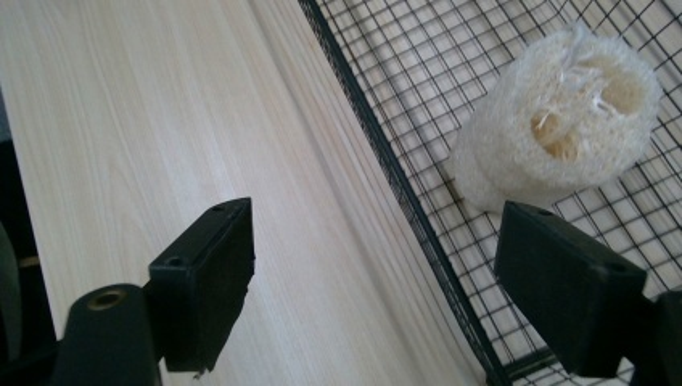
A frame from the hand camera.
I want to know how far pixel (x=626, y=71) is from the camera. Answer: 13.1 centimeters.
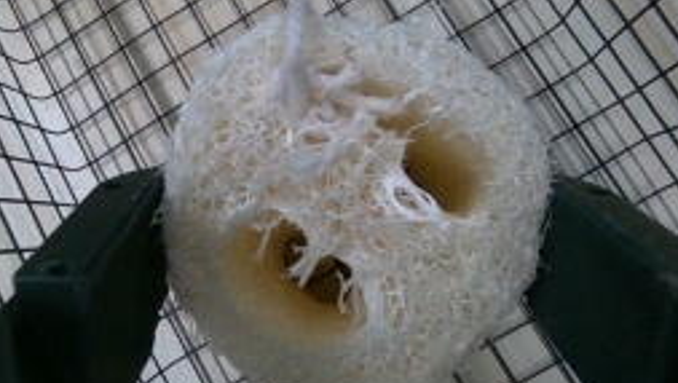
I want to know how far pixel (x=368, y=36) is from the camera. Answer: 7.9 centimeters.
